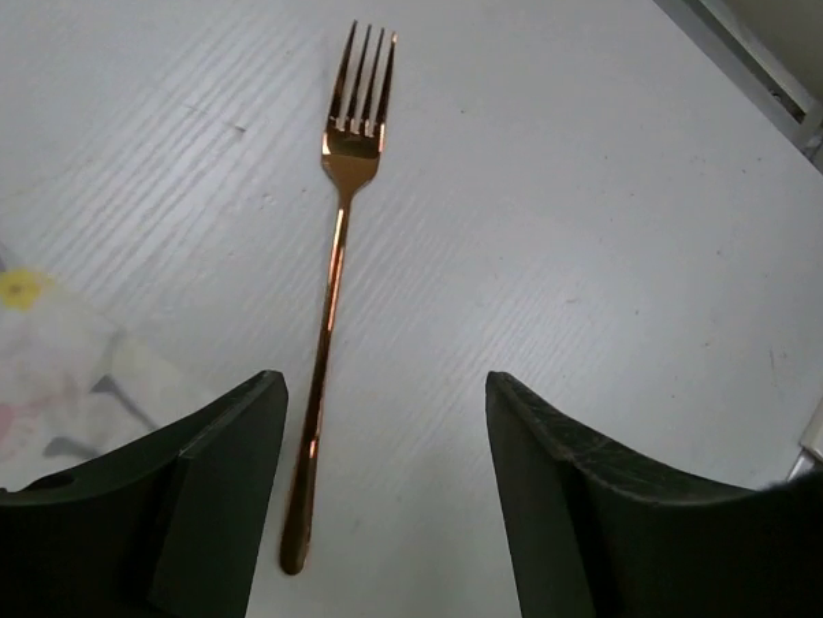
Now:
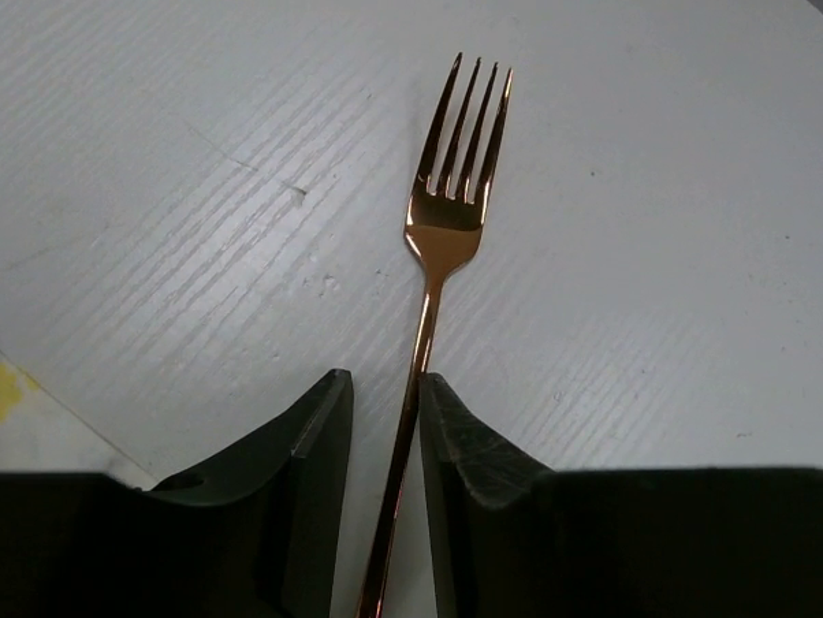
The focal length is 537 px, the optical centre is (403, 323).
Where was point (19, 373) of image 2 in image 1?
[36, 274]
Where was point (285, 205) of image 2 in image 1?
[229, 140]
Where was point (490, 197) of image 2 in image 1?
[385, 132]
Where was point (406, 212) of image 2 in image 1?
[322, 144]
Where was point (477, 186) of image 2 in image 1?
[375, 123]
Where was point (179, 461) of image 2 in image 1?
[166, 333]
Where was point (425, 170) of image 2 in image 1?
[335, 111]
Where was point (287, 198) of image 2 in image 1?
[230, 135]
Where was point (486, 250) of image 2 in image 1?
[383, 171]
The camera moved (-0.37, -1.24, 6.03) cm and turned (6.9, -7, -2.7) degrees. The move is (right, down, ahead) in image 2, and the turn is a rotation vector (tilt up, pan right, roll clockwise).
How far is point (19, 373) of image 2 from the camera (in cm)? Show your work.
In image 1: (36, 274)
Lens distortion: small
Corrected for the turn = (36, 274) rotated by (-6.9, 7, 2.7) degrees = (128, 326)
Shift in x = 128 - 19 = 109 px
Pixels from centre = 128 - 403 = -275 px
Depth = (focal length * move right - pixels from centre * move ahead) / shift = (537 * (-0.37) - (-275) * 6.03) / 109 = (-198.69 - (-1658.25)) / 109 = 1459.56 / 109 = 13.4 cm
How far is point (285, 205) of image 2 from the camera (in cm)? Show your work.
In image 1: (229, 140)
Lens distortion: small
Corrected for the turn = (229, 140) rotated by (-6.9, 7, 2.7) degrees = (310, 208)
Shift in x = 310 - 285 = 25 px
Pixels from centre = 310 - 403 = -93 px
Depth = (focal length * move right - pixels from centre * move ahead) / shift = (537 * (-0.37) - (-93) * 6.03) / 25 = (-198.69 - (-560.79)) / 25 = 362.1 / 25 = 14.5 cm
